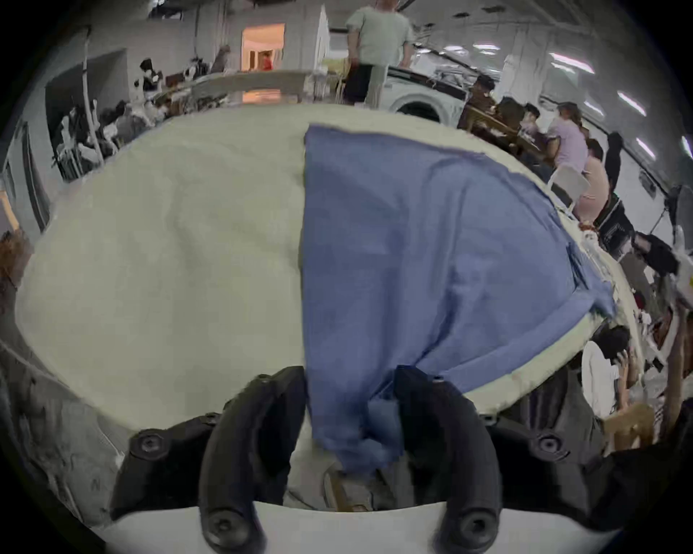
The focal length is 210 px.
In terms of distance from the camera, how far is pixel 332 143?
285 mm

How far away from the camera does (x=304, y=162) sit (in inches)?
9.54

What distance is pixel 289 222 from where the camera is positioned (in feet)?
0.574

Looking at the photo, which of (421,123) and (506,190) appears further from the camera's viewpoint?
(421,123)

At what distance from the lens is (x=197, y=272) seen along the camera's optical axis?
0.438 ft

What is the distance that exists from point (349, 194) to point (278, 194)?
76 mm

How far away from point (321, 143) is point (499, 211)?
1.010 ft

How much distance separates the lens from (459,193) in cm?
25.5

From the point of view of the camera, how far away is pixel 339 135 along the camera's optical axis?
1.024ft

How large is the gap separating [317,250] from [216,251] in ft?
0.281

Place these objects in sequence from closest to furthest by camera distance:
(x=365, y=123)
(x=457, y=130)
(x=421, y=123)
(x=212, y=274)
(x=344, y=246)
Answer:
(x=212, y=274) < (x=344, y=246) < (x=365, y=123) < (x=421, y=123) < (x=457, y=130)

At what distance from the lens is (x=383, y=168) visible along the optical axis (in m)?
0.255

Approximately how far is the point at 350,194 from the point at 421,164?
16.2 centimetres

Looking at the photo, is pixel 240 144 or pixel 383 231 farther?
pixel 240 144

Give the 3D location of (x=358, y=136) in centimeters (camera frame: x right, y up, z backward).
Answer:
(2.1, 26.0, -31.9)

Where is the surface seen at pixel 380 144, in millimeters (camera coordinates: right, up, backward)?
(59, 231, -306)

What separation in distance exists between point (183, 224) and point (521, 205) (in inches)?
21.05

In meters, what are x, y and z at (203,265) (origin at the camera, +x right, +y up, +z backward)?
(-0.113, 0.010, -0.137)

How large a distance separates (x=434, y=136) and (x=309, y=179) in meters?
0.522

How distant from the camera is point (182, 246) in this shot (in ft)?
0.469

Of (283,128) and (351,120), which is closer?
(283,128)

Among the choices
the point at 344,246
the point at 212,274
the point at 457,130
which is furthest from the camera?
the point at 457,130

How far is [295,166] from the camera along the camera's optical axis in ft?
0.764
